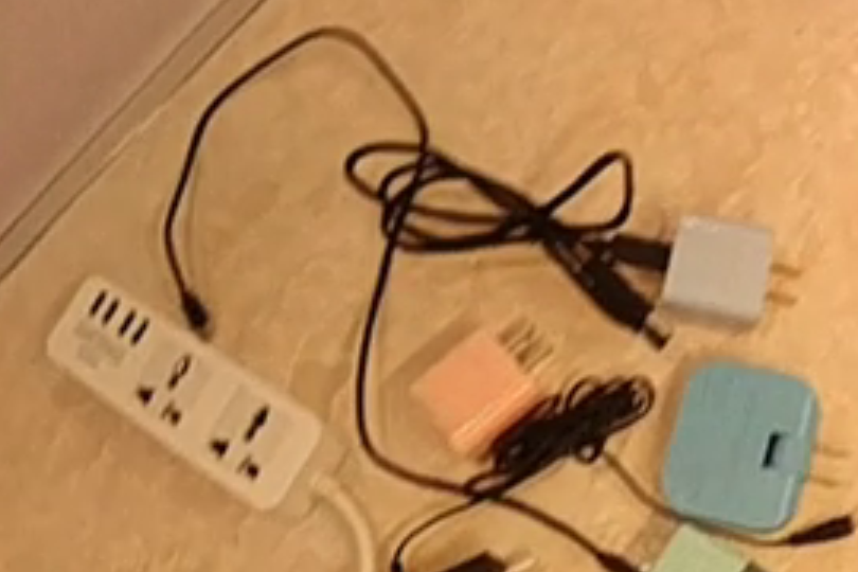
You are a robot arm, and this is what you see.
Could you tell me the width of the power strip seen at x=224, y=421? Measure in inches. Just the number.
2.0
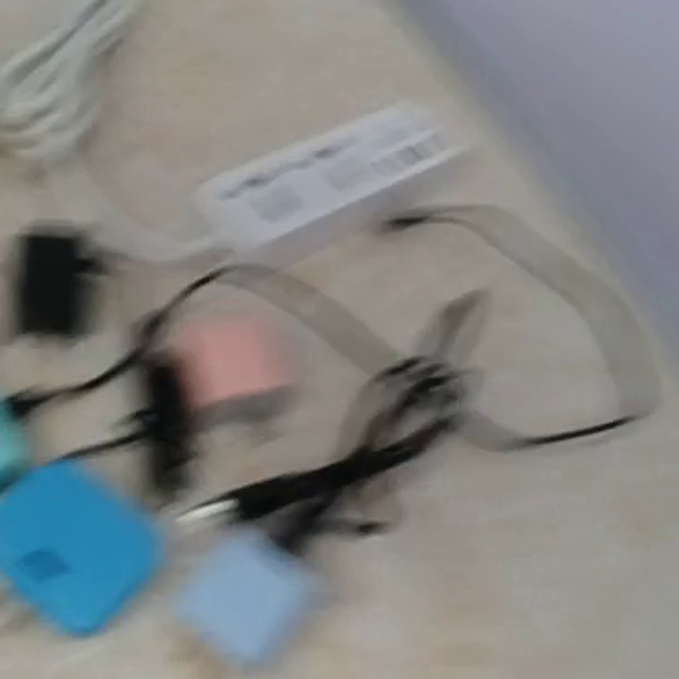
Could you tell me the width of the white power strip seen at x=294, y=200? Measure in inches. Just the number.
2.1
